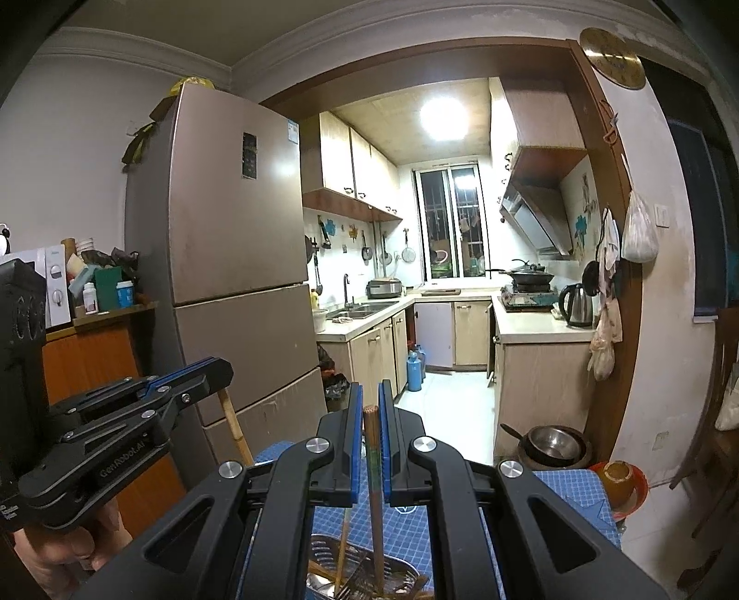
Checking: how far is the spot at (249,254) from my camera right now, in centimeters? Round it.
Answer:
~83 cm
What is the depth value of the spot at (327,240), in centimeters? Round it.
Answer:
~241 cm
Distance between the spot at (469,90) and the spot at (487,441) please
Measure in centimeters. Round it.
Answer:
~236 cm
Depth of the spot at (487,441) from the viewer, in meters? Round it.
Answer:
~1.60 m
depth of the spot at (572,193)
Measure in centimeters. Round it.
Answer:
~129 cm
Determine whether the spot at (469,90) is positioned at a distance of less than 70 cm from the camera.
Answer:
no
